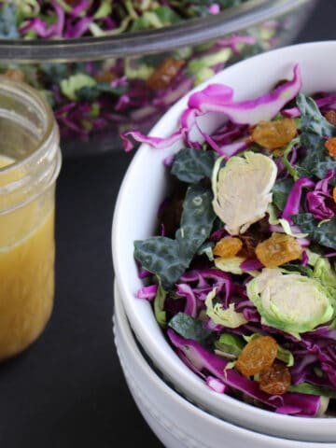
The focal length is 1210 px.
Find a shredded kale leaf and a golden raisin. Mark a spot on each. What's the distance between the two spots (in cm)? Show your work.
Shredded kale leaf: pixel (184, 241), depth ~ 42.2 cm
Golden raisin: pixel (278, 250), depth ~ 40.6 cm
Gap across the image ~ 3.2 cm
Depth gap = 42.2 - 40.6 = 1.6 cm
Total distance = sqrt(gap across the image**2 + depth gap**2) = sqrt(3.2**2 + 1.6**2) = 3.6 cm
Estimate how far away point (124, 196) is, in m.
0.417
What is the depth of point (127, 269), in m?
0.407
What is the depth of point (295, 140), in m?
0.439
